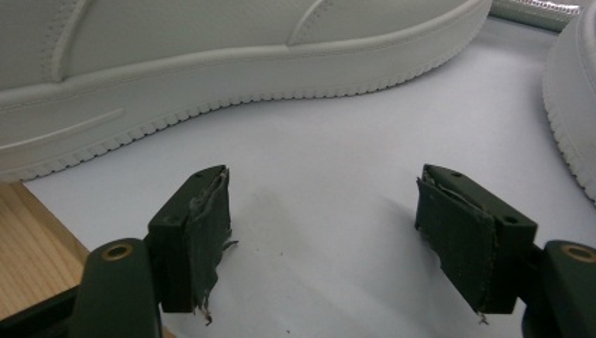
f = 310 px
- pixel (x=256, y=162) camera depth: 12.5 centimeters
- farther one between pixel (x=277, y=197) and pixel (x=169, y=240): pixel (x=277, y=197)
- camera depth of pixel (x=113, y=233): 10.0 centimeters
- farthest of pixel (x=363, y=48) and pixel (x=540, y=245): pixel (x=363, y=48)
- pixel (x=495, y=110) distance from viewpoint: 14.3 centimeters
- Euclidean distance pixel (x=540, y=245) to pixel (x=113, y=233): 14.1 centimeters
